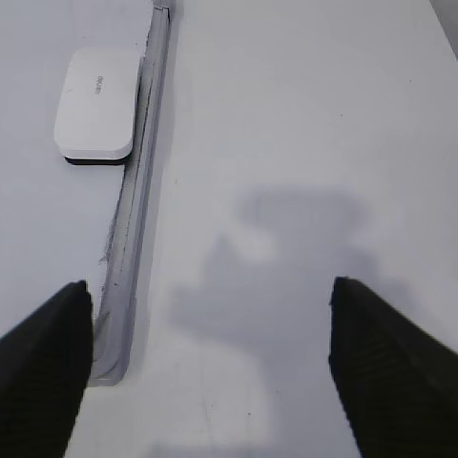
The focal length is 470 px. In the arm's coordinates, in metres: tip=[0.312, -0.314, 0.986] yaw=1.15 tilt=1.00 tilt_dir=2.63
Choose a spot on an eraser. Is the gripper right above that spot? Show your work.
Eraser: pixel (98, 103)
Spot straight below the gripper: (162, 426)
Error right in the picture ≈ -0.063 m
Error up in the picture ≈ 0.244 m
Picture right, in the arm's axes = (cos(yaw), sin(yaw)) = (cos(1.15), sin(1.15)) = (0.408, 0.913)
Picture up, in the arm's axes = (-sin(yaw), cos(yaw)) = (-0.913, 0.408)
Move = error right · picture right + error up · picture up = -0.063 · (0.408, 0.913) + 0.244 · (-0.913, 0.408) = (-0.248, 0.042) m
Goal = tip + move = (0.312, -0.314) + (-0.248, 0.042) = (0.064, -0.272) m
Length of the move = √((-0.248)² + 0.042²) = 0.252 m
Lined up (within 0.02 m)? 0.252 ≥ 0.02, so no
